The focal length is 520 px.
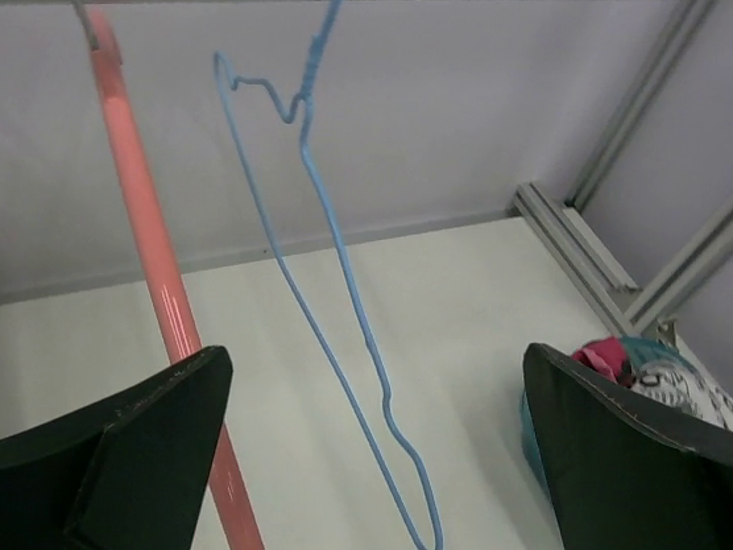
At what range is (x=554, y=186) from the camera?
0.909m

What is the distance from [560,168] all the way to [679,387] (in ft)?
1.669

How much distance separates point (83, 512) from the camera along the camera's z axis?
0.077 metres

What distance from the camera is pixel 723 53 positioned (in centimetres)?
66.8

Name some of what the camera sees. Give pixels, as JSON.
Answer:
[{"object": "trousers", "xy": [682, 398]}]

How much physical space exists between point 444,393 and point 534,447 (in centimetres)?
12.5

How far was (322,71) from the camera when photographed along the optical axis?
0.582 metres

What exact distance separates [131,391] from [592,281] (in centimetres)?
75.1

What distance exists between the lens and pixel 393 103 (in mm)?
650

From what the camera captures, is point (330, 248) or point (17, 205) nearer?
point (17, 205)

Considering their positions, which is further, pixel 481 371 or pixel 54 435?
pixel 481 371

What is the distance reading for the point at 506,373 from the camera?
26.12 inches

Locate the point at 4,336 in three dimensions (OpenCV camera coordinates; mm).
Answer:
(-422, 72, 597)

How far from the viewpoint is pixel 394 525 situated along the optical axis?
0.522 metres

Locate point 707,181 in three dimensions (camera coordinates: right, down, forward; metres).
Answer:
(0.477, -0.131, 0.713)

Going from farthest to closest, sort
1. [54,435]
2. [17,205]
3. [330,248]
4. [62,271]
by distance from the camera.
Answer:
[330,248]
[62,271]
[17,205]
[54,435]

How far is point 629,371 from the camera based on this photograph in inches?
19.65

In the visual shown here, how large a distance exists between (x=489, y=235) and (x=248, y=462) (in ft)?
1.663
